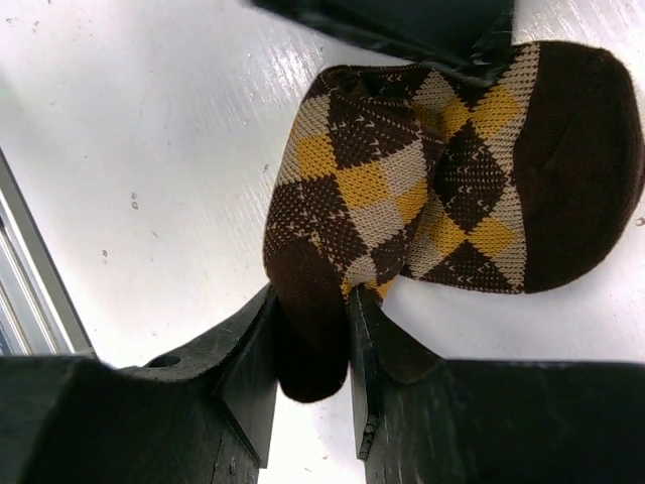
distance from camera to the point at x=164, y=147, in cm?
19.6 cm
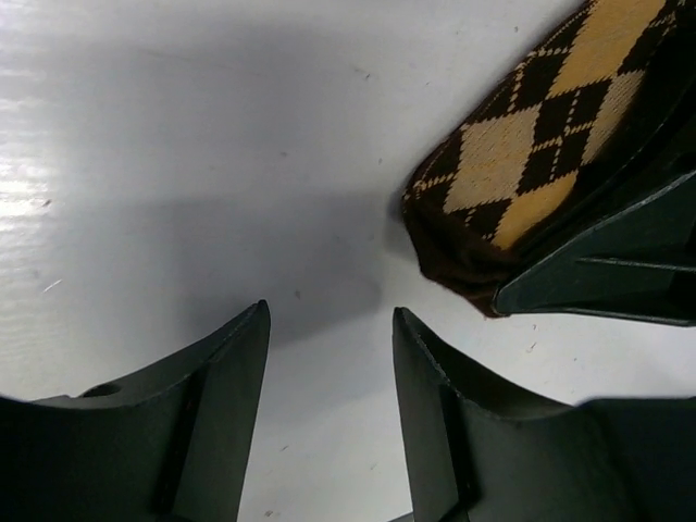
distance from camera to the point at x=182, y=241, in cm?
13.1 cm
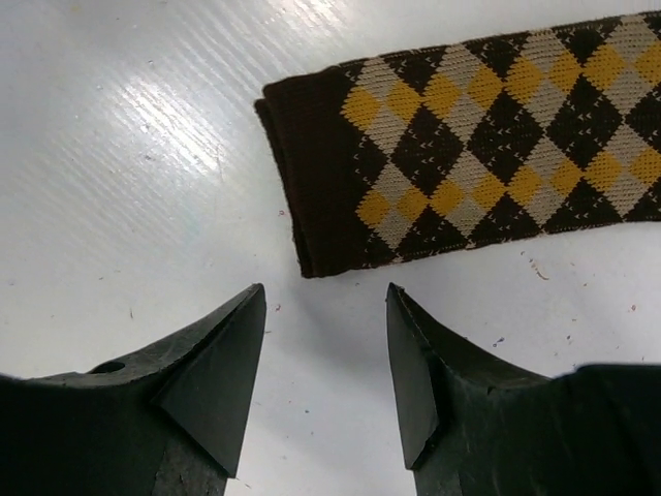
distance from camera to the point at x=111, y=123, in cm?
15.2 cm
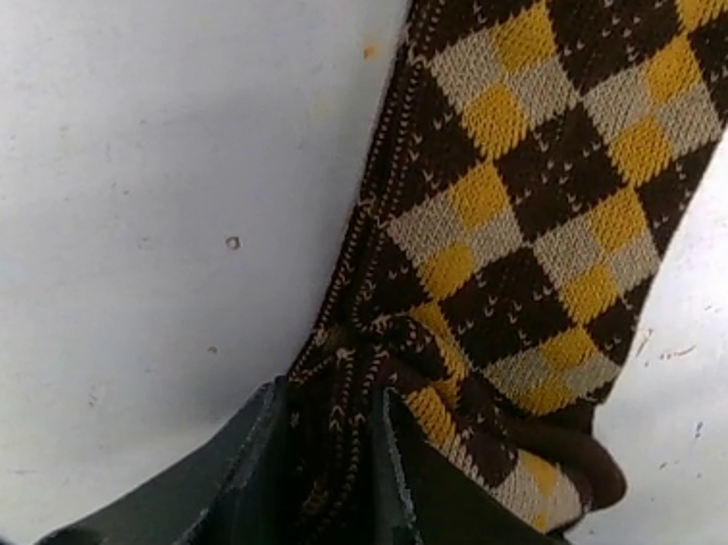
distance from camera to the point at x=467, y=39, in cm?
13.9 cm
